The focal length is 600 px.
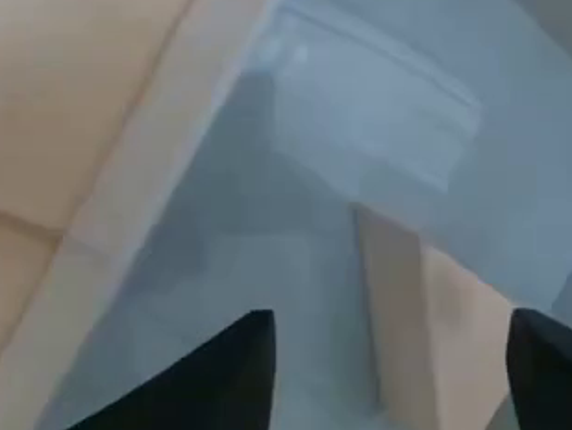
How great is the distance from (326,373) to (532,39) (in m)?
0.090

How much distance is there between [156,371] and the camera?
0.121 m

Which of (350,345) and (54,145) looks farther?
(350,345)

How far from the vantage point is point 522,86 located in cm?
13.7

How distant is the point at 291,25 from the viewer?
0.372 ft

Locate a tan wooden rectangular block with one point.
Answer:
(421, 358)

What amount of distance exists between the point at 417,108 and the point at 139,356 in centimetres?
7.7

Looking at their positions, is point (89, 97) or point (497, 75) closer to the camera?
point (89, 97)

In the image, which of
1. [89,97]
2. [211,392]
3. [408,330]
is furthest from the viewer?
[408,330]

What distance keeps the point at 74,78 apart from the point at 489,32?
0.086 meters

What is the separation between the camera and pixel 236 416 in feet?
0.258

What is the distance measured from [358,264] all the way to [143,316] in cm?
4.7

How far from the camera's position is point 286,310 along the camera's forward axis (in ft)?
0.423

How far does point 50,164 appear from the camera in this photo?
0.103 metres

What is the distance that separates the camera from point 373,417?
145mm

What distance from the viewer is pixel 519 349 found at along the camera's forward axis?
0.096 metres

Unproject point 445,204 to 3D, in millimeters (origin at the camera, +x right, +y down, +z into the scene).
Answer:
(37, -2, 137)

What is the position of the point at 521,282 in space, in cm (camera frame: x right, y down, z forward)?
(6.2, 1.8, 15.2)
